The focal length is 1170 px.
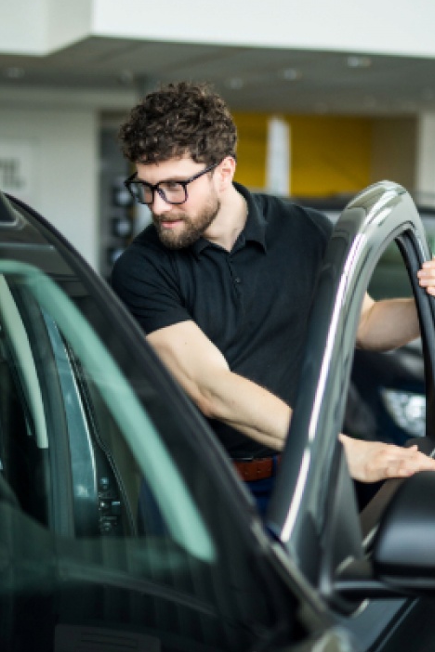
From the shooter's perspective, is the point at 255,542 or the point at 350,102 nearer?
the point at 255,542

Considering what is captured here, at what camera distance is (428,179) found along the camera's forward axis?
17982 mm

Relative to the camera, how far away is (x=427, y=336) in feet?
6.88

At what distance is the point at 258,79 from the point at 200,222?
433 inches

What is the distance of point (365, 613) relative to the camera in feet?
4.80

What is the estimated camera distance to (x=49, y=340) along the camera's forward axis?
6.18ft

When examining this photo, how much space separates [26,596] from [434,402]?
3.13ft

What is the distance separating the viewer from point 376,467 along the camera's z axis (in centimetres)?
170

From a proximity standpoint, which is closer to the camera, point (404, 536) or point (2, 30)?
point (404, 536)

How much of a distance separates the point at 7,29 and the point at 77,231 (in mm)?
5700

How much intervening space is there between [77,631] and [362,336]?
120 centimetres

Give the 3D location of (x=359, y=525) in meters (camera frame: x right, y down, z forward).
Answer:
(0.18, 0.25, 1.46)

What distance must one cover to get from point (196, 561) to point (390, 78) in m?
11.6

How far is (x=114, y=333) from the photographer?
57.3 inches

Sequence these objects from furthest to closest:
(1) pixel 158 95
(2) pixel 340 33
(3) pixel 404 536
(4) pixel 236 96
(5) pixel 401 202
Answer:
1. (4) pixel 236 96
2. (2) pixel 340 33
3. (1) pixel 158 95
4. (5) pixel 401 202
5. (3) pixel 404 536

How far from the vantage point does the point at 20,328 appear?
1894 mm

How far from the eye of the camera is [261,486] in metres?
2.45

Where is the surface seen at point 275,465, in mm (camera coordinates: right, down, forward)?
(122, 293, 2440)

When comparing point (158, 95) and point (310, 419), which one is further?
point (158, 95)

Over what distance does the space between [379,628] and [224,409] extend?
0.71 metres

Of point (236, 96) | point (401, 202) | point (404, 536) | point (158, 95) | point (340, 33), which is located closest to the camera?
point (404, 536)

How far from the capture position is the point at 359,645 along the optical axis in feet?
4.64

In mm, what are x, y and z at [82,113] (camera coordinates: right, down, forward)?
(-1822, -2864, 15788)
